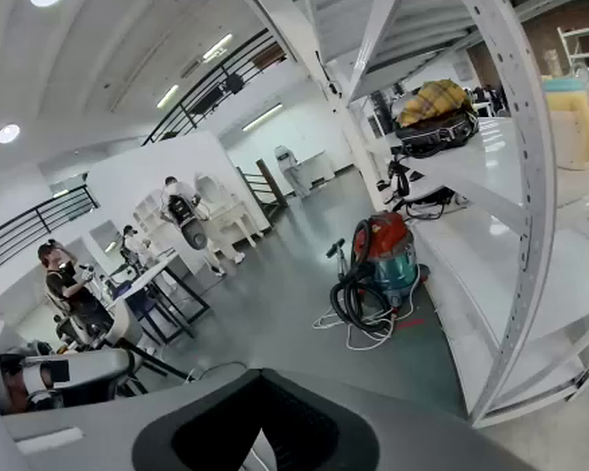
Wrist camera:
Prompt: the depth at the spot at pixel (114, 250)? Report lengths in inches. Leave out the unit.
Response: 162.3

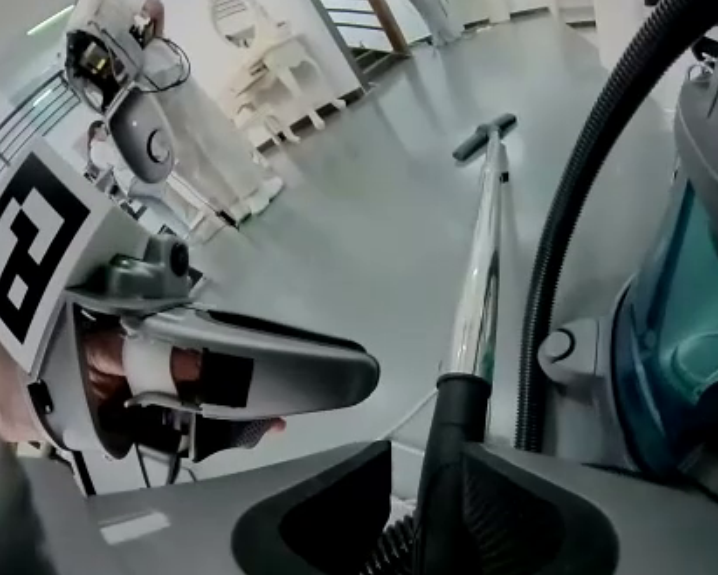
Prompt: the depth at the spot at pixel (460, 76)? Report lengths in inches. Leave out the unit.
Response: 53.9

